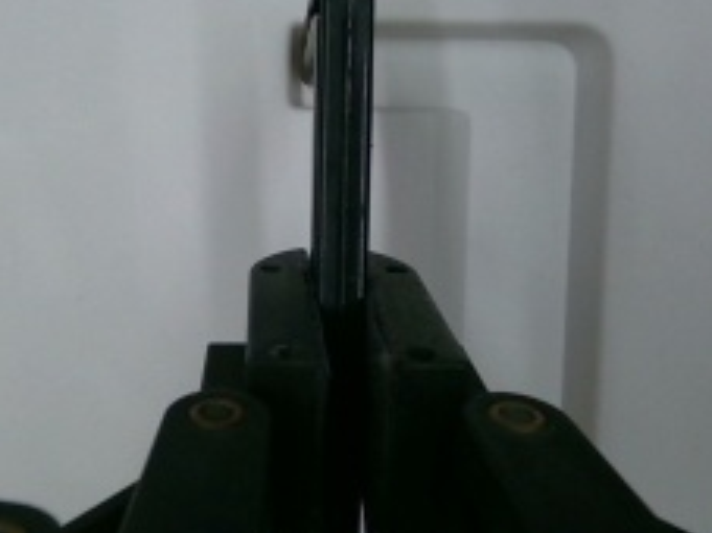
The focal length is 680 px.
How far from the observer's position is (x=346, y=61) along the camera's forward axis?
8.4cm

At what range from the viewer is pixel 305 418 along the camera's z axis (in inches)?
3.03

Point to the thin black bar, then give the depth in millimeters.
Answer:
[343, 114], 86 millimeters

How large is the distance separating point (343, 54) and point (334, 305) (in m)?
0.032

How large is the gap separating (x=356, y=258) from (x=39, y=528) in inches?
1.94

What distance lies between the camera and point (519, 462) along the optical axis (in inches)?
2.67

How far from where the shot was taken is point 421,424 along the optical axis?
0.254ft

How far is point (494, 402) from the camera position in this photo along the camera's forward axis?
0.077 metres

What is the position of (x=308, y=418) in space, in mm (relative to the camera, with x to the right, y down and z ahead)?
(-5, 17, 77)

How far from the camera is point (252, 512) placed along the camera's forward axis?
0.058 m

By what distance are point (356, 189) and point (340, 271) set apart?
11 millimetres

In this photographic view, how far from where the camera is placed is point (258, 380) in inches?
2.99

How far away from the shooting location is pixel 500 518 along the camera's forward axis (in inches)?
2.51

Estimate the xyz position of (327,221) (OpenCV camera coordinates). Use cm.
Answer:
(-0.4, -0.6, 8.8)
